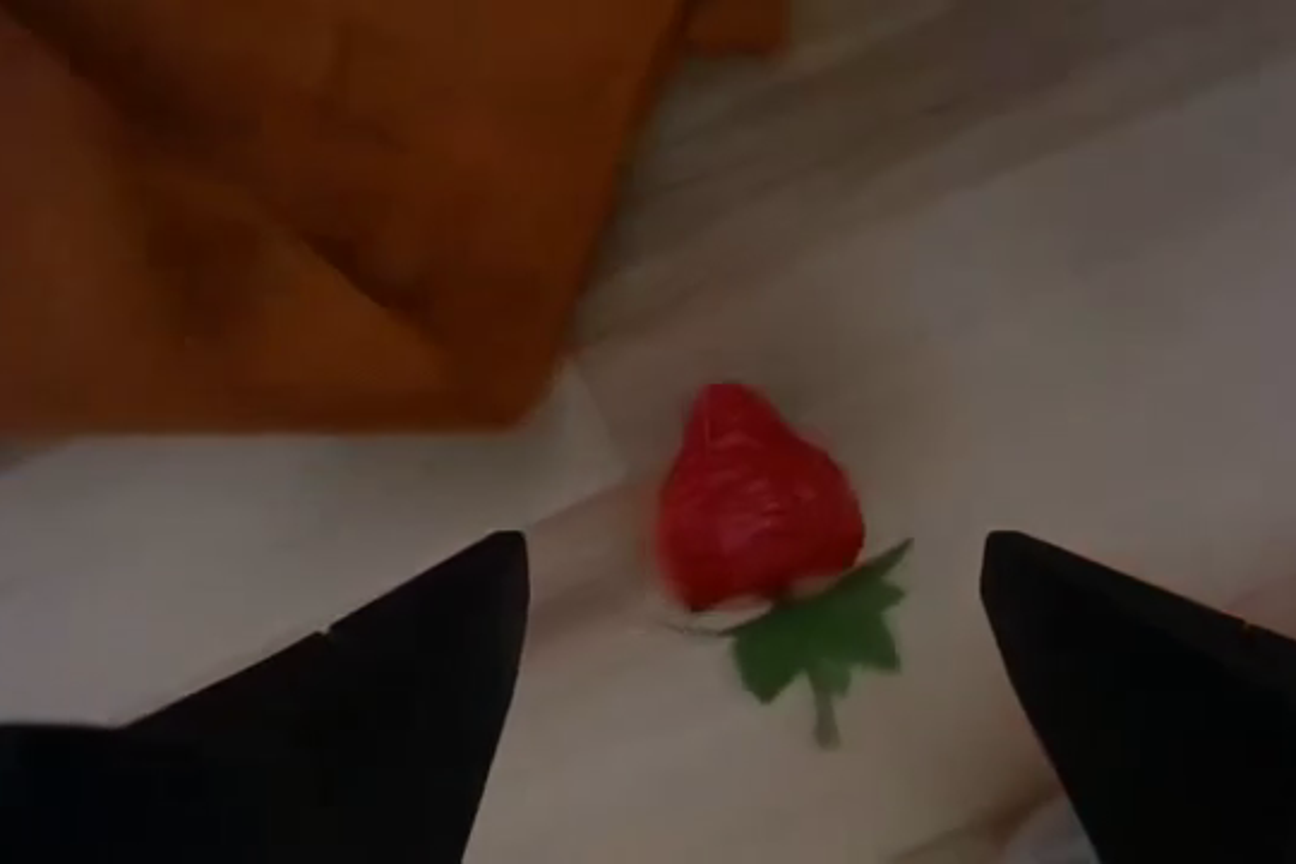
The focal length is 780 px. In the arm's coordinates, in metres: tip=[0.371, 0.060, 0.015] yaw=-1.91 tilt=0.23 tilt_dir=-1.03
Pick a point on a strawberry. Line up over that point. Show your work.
Strawberry: at (752, 502)
Where the gripper would land: (761, 573)
Offset right in the image ≈ -0.001 m
Offset up in the image ≈ 0.010 m
Image right, in the arm's axes = (cos(yaw), sin(yaw)) = (cos(-1.91), sin(-1.91)) = (-0.333, -0.943)
Image up, in the arm's axes = (-sin(yaw), cos(yaw)) = (0.943, -0.333)
Move = offset right · image right + offset up · image up = -0.001 · (-0.333, -0.943) + 0.010 · (0.943, -0.333) = (0.010, -0.002) m
Target = tip + move = (0.371, 0.060) + (0.010, -0.002) = (0.381, 0.058) m
Distance to move = √(0.010² + (-0.002)²) = 0.010 m
Lined up before moving (within 0.02 m)? 0.010 < 0.02, so yes
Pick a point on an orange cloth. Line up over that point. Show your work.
Orange cloth: at (277, 205)
Where the gripper would land: (761, 573)
Offset right in the image ≈ -0.065 m
Offset up in the image ≈ 0.051 m
Image right, in the arm's axes = (cos(yaw), sin(yaw)) = (cos(-1.91), sin(-1.91)) = (-0.333, -0.943)
Image up, in the arm's axes = (-sin(yaw), cos(yaw)) = (0.943, -0.333)
Move = offset right · image right + offset up · image up = -0.065 · (-0.333, -0.943) + 0.051 · (0.943, -0.333) = (0.070, 0.044) m
Target = tip + move = (0.371, 0.060) + (0.070, 0.044) = (0.441, 0.104) m
Distance to move = √(0.070² + 0.044²) = 0.083 m
Lined up before moving (within 0.02 m)? 0.083 ≥ 0.02, so no
